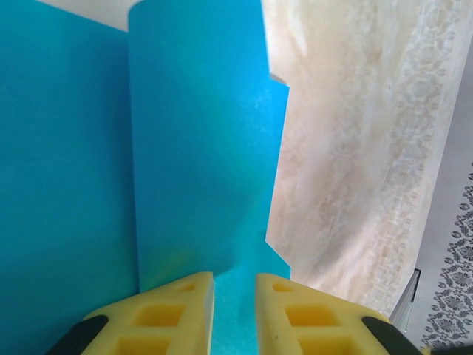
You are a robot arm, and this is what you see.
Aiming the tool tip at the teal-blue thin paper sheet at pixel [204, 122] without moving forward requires 0.8 cm to the left and 5.2 cm up.
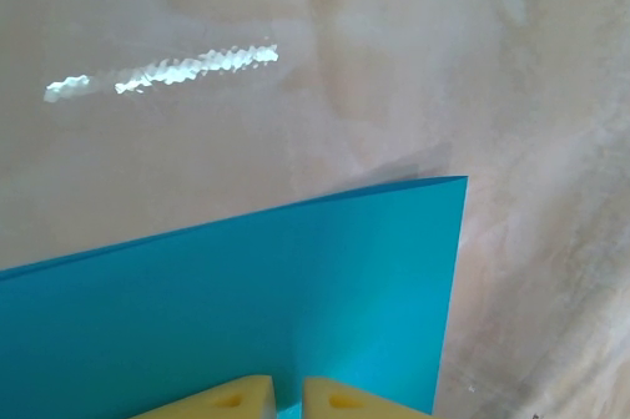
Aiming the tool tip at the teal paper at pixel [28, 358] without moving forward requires 3.4 cm to the left and 2.7 cm up.
